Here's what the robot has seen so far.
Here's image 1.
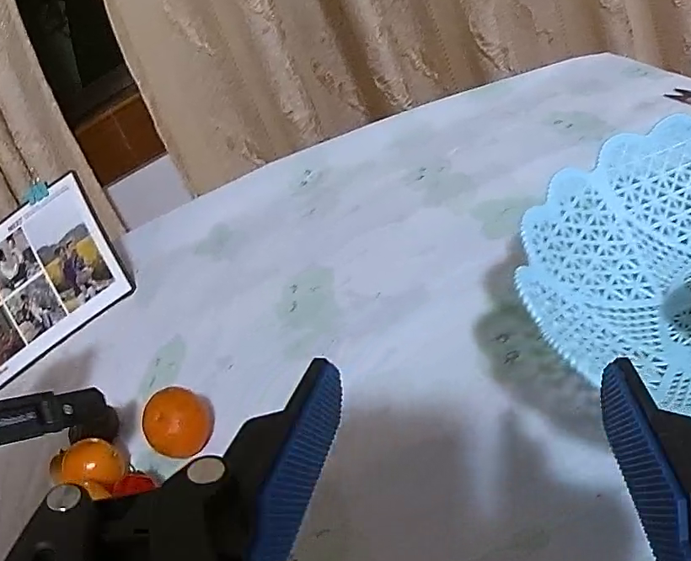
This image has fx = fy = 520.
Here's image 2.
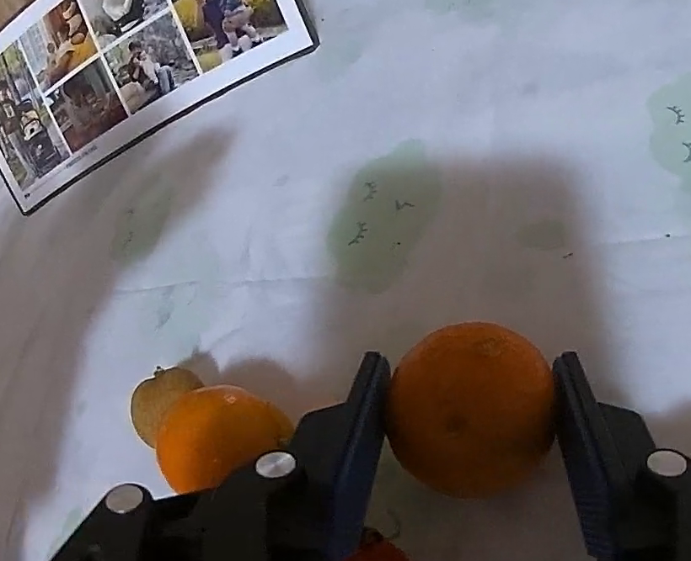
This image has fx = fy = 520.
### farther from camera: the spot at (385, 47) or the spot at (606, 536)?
For the spot at (385, 47) versus the spot at (606, 536), the deeper object is the spot at (385, 47).

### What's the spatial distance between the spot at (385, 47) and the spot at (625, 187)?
Taking depth into account, the spot at (385, 47) and the spot at (625, 187) are 181 millimeters apart.

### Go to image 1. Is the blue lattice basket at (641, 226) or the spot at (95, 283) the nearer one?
Between the blue lattice basket at (641, 226) and the spot at (95, 283), the one that comes first in depth is the blue lattice basket at (641, 226).

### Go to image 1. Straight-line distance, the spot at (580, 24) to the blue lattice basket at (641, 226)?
Taking depth into account, the spot at (580, 24) and the blue lattice basket at (641, 226) are 677 millimeters apart.

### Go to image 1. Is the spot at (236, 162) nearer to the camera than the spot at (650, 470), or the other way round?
Comparing the spot at (650, 470) and the spot at (236, 162), the smaller distance from the camera belongs to the spot at (650, 470).

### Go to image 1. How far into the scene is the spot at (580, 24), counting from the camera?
As far as I can tell, the spot at (580, 24) is 722 millimeters from the camera.

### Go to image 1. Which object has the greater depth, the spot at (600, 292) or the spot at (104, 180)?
Seen from the camera, of the spot at (600, 292) and the spot at (104, 180) the further one is the spot at (104, 180).

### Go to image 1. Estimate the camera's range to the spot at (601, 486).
Along the camera's viewing axis, the spot at (601, 486) is 160 millimeters out.

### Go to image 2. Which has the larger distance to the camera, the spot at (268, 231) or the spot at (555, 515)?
Between the spot at (268, 231) and the spot at (555, 515), the one lying at greater depth is the spot at (268, 231).

